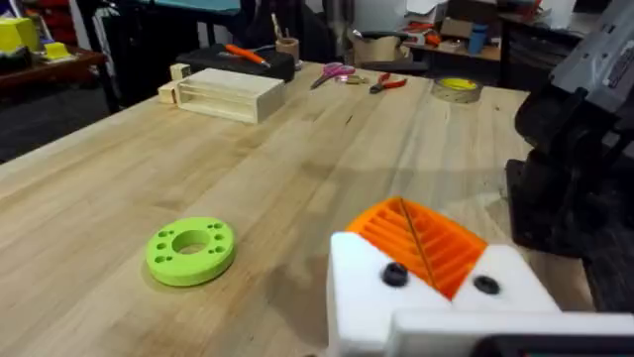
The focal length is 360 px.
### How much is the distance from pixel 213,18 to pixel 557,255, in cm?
177.8 centimeters

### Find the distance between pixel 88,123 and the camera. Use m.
2.674 meters

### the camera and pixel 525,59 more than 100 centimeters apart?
yes

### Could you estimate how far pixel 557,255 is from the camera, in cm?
40.0 centimeters

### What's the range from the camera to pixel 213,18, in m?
1.749 meters

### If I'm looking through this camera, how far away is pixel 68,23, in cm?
305.2 centimeters

